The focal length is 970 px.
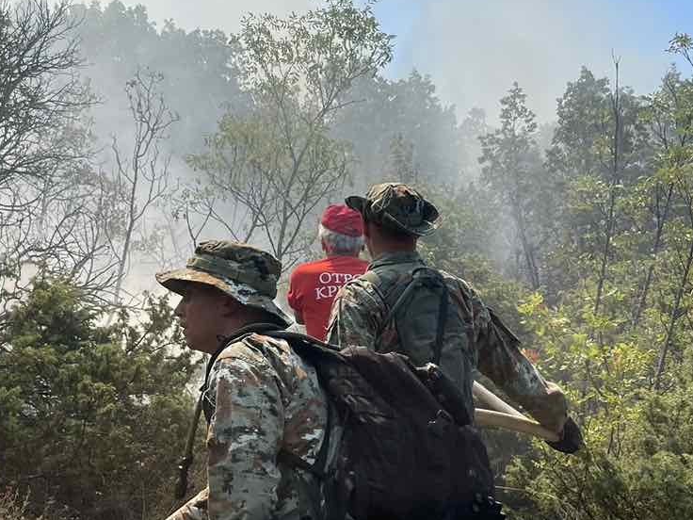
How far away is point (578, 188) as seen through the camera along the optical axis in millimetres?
11112

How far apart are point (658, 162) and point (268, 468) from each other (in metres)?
8.54

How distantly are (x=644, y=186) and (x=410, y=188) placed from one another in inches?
257

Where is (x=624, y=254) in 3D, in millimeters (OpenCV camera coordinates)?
(4252, -56, 15435)

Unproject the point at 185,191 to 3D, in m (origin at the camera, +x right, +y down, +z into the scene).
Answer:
(-3.13, -1.31, 18.70)

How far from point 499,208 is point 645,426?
1400 inches

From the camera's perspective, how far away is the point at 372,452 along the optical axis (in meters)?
2.64

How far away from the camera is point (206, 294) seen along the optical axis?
290 centimetres

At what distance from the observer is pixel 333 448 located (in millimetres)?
2645

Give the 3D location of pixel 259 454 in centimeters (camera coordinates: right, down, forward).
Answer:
(-23, 50, 247)

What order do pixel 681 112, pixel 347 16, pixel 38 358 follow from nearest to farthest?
pixel 38 358, pixel 681 112, pixel 347 16

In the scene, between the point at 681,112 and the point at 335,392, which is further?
the point at 681,112

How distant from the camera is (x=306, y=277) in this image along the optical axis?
15.5ft

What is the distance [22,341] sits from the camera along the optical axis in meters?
6.14

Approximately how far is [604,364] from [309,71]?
13.2m

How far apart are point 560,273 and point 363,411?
21288mm

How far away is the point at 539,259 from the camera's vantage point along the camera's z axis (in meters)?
29.9

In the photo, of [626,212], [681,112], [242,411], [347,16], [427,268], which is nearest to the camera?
[242,411]

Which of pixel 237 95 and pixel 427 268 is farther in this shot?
pixel 237 95

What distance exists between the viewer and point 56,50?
15.9 metres

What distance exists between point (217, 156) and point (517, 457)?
15227 mm

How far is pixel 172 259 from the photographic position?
92.1 ft

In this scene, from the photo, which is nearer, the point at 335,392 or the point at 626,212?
the point at 335,392
